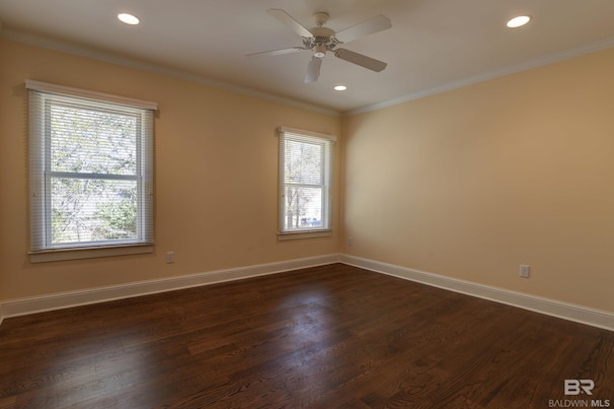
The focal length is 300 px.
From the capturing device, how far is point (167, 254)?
3752mm

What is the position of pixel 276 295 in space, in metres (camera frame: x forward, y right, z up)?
(3.64, -0.37, -1.09)

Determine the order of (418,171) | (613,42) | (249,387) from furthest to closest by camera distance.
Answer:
1. (418,171)
2. (613,42)
3. (249,387)

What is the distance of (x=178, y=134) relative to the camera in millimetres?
3799

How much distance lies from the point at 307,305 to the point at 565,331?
242 cm

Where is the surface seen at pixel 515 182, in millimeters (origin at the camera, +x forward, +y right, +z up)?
(3449, 2358, 251)

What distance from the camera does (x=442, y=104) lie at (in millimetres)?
4114

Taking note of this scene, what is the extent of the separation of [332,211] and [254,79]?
2.57 metres

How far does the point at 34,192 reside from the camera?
299 cm

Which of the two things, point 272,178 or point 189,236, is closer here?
point 189,236

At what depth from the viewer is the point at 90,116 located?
3.26 meters

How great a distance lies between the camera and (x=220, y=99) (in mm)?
4114

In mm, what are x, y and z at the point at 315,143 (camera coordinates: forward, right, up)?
(5241, 149, 1039)

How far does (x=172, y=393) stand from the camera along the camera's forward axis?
183cm

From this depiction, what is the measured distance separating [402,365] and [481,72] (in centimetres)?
338

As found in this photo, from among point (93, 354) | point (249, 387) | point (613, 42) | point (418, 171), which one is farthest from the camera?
point (418, 171)

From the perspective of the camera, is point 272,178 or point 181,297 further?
point 272,178

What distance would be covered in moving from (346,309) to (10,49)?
411cm

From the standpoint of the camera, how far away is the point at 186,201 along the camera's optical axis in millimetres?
3873

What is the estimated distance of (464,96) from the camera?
389 centimetres

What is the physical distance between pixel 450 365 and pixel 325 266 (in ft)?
10.2

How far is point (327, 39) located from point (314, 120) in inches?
103

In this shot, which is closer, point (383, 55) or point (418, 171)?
point (383, 55)
